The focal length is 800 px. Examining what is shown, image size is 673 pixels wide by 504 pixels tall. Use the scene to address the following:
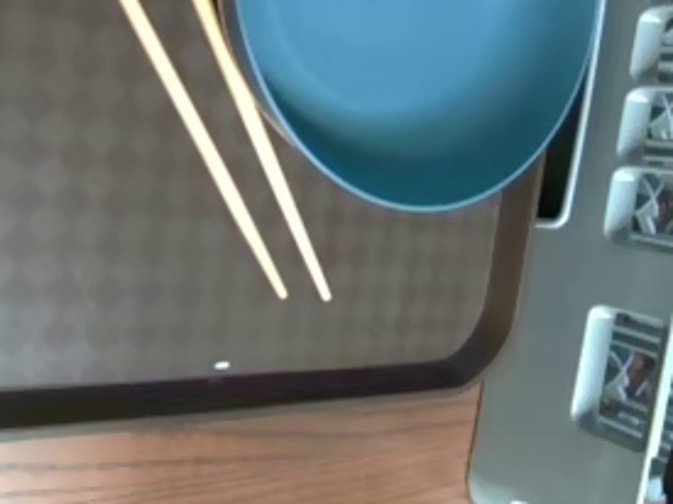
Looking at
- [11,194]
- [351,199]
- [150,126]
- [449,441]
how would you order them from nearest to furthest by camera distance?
[11,194]
[150,126]
[351,199]
[449,441]

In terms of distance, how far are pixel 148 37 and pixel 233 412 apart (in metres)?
0.165

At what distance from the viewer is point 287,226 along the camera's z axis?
360 millimetres

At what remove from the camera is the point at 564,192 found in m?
0.432

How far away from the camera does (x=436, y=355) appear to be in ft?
1.412

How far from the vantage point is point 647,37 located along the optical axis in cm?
40.4

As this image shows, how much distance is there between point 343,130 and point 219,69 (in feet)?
0.216

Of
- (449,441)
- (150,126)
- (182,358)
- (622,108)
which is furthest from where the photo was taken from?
(449,441)

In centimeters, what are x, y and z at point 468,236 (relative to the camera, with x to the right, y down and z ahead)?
(6.9, -0.9, 42.7)

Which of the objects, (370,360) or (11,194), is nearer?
(11,194)

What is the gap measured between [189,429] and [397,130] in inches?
6.55

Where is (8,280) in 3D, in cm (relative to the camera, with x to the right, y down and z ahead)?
(-12.3, 1.0, 29.1)

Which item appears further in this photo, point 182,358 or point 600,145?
point 600,145

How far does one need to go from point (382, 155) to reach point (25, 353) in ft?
0.574

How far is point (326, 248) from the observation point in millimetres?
376

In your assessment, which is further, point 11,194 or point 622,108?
point 622,108

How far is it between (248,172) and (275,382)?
0.326ft

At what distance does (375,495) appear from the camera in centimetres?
42.6

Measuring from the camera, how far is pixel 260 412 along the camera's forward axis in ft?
1.188

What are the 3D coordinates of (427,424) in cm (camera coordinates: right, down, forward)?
(4.8, 9.2, 43.9)

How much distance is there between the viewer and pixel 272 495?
38.6cm

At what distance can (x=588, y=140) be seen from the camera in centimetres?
42.5

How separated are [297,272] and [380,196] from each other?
0.201ft
